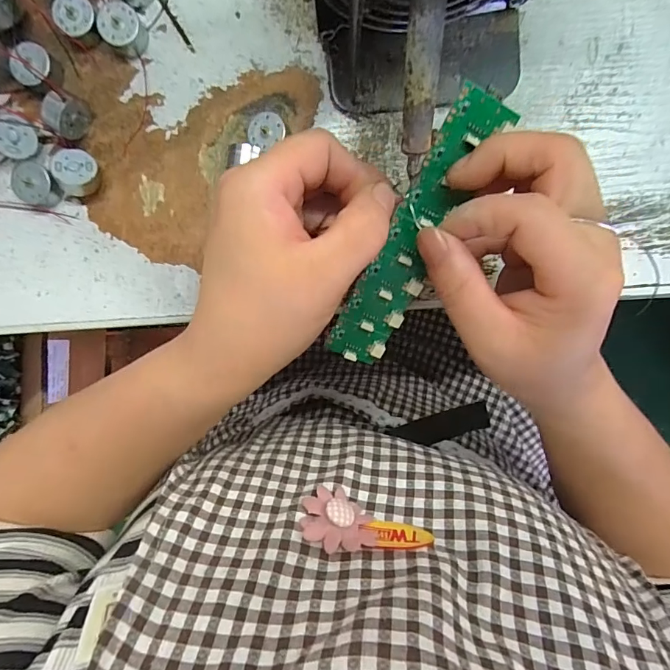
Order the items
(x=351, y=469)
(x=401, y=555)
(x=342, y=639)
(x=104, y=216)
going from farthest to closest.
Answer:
(x=104, y=216) > (x=351, y=469) > (x=401, y=555) > (x=342, y=639)

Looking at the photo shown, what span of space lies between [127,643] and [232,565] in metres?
0.044

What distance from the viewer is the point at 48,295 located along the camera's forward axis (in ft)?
0.876

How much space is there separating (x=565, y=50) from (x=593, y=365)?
7.42 inches

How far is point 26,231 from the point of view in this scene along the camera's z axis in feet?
0.858

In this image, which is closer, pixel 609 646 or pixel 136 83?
pixel 609 646

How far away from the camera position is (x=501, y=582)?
189mm

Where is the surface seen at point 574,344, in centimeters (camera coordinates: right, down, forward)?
(9.9, 0.4, 17.4)

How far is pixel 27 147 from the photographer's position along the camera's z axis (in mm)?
247

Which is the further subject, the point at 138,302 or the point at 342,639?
the point at 138,302

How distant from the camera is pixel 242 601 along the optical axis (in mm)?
171

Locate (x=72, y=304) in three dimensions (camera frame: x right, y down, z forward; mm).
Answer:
(-166, -19, 266)

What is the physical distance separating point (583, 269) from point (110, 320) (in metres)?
0.259

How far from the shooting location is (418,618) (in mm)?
159

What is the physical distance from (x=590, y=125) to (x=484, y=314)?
0.159 meters

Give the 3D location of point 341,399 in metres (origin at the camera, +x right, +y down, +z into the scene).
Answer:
(0.006, 0.055, 0.362)

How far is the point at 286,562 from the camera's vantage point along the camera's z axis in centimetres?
18.6

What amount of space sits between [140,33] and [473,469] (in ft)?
1.050

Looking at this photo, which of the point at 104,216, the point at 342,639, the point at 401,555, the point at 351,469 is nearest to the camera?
the point at 342,639

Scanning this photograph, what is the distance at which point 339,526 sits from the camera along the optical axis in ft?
0.638

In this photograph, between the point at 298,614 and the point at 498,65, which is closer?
the point at 298,614

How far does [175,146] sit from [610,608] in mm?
330

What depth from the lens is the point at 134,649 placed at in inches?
6.03
